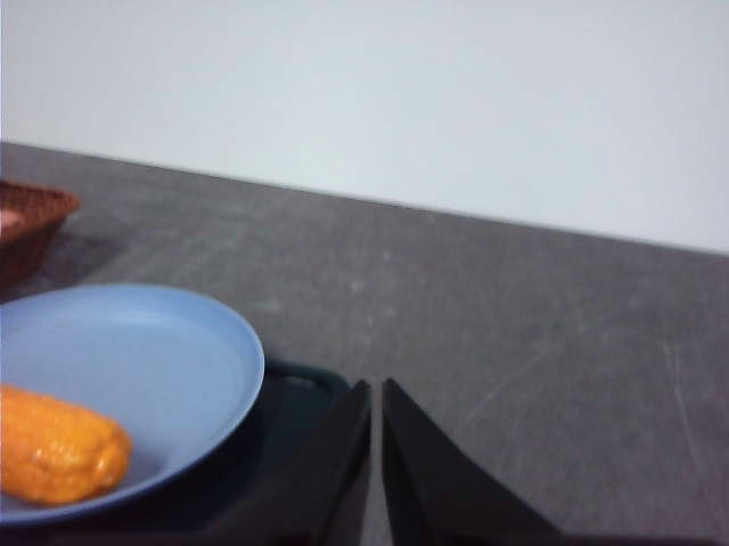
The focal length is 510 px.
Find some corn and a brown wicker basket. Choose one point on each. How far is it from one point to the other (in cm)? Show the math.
Corn: pixel (64, 454), depth ≈ 22.5 cm
Brown wicker basket: pixel (43, 207), depth ≈ 46.2 cm
Offset in the image plane ≈ 21.1 cm
Depth offset = 46.2 − 22.5 = 23.7 cm
Total distance = √(offset in the image plane² + depth offset²) = √(21.1² + 23.7²) = 31.7 cm
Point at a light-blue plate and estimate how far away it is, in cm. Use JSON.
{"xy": [165, 361], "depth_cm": 35.6}
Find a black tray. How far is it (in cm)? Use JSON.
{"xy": [297, 395], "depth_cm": 34.3}
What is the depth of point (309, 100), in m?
0.71
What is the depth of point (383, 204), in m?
0.75
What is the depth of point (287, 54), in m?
0.69
